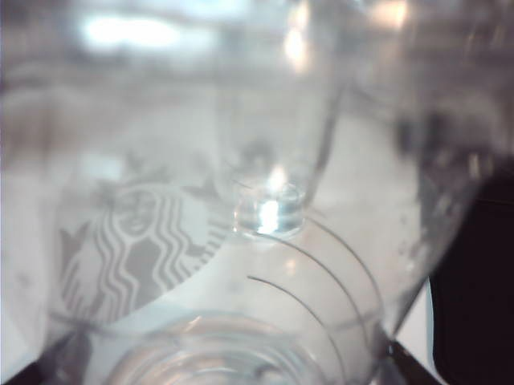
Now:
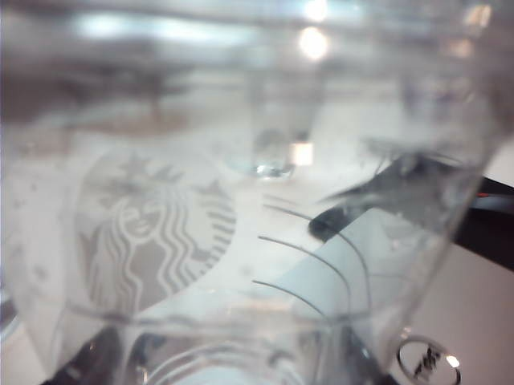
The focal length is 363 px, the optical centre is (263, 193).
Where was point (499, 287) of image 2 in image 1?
out of view
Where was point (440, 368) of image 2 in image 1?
out of view
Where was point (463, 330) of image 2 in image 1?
out of view
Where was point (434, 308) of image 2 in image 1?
out of view
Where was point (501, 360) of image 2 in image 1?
out of view
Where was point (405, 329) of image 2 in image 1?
out of view
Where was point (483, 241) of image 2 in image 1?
out of view
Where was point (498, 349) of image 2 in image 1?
out of view
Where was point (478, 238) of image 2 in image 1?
out of view
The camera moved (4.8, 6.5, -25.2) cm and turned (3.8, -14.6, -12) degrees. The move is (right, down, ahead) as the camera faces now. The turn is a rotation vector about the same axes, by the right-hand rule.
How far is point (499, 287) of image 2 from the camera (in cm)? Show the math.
Match in image 1: out of view, so can't triangulate
Depth by eye ≈ 31.6 cm
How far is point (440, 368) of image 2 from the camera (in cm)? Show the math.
Match in image 1: out of view, so can't triangulate
Depth by eye ≈ 23.4 cm
